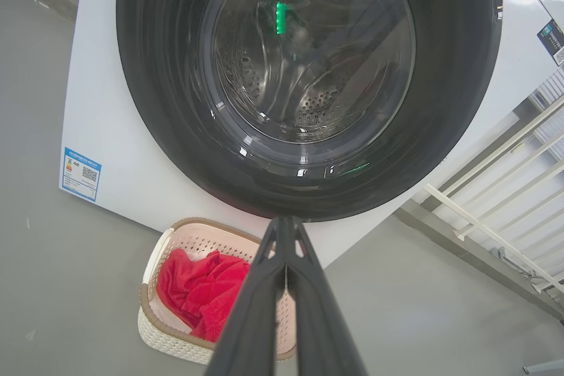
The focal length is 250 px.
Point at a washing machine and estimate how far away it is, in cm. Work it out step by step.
Pixel: (260, 110)
Edge pixels: (63, 132), (485, 132)
Apparent size = 485 - 63 = 422 px
Actual size ≈ 72.2 cm
Distance = focal length * actual size / apparent size = 250 * 72.2 / 422 = 42.8 cm
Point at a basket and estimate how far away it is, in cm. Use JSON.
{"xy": [198, 235], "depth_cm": 53.6}
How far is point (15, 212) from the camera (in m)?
0.459
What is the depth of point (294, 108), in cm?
43.0
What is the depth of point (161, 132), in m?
0.390
